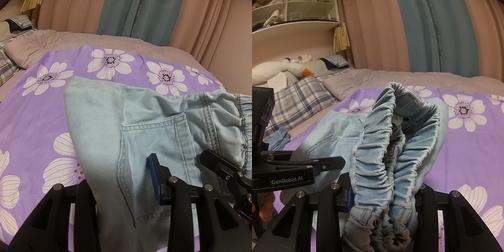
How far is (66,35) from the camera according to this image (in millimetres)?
766

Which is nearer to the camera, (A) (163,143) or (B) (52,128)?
(A) (163,143)

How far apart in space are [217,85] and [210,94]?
703mm

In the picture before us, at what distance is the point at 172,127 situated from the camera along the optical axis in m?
0.14

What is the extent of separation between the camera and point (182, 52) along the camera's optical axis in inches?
38.50

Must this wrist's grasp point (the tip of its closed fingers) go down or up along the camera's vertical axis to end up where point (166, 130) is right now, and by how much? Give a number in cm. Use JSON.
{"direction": "up", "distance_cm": 3.1}

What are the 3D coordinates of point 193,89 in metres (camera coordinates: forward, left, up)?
(0.518, -0.341, 0.190)

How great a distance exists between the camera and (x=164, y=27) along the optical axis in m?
0.90

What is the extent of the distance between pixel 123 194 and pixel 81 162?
40mm

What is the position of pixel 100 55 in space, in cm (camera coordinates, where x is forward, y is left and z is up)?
(49.2, 12.9, 33.4)

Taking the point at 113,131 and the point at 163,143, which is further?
the point at 163,143

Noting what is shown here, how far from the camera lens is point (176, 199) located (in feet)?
0.18

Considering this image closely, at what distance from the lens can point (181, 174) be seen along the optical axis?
4.65 inches

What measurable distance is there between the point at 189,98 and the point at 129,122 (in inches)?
3.68

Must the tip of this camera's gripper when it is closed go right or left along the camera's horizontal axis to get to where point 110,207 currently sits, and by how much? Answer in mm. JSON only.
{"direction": "left", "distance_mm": 22}

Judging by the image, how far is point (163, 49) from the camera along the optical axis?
0.92m

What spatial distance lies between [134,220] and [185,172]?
0.08 meters

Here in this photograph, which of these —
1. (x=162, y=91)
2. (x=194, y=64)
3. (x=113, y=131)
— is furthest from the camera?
(x=194, y=64)

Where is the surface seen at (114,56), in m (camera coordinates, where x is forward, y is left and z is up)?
(0.504, 0.062, 0.333)

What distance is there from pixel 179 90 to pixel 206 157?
46.1cm

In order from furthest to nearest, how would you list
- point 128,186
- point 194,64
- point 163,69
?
point 194,64, point 163,69, point 128,186

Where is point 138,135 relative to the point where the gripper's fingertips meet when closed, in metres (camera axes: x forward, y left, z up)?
(0.004, -0.004, 0.025)

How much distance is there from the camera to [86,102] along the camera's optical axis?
11.2cm

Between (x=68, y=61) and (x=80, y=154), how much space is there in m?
0.57

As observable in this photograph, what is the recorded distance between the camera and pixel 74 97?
4.51 inches

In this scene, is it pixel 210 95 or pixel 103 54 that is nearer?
pixel 210 95

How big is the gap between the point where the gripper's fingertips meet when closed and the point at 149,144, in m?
0.02
